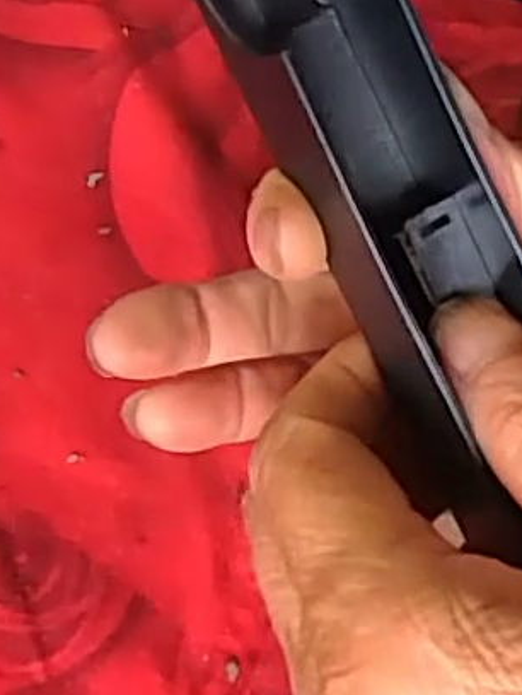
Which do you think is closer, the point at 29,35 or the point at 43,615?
the point at 43,615

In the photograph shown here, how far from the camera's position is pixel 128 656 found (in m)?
0.257

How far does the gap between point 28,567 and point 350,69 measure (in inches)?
5.89

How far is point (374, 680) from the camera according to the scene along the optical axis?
5.72 inches

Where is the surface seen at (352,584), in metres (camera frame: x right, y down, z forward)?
(0.013, 0.032, 0.153)

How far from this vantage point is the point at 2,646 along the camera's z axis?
0.853 feet

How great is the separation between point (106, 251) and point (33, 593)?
11.0cm

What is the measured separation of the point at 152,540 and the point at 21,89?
0.581 ft

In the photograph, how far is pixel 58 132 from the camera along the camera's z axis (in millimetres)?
361

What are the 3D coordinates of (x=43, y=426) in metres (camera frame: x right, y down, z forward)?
(-0.058, 0.020, 0.295)

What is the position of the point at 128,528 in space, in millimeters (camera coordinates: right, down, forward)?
(-33, 44, 279)

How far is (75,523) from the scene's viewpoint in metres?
0.279

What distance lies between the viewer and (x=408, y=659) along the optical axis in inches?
5.63

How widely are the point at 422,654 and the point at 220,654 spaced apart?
0.410 feet

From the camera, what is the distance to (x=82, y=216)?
0.342 m

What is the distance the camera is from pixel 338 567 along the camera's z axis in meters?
0.157

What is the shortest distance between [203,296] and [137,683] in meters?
0.091

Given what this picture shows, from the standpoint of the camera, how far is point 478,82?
0.388 meters

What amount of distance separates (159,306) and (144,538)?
3.21 inches

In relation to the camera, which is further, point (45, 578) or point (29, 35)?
point (29, 35)
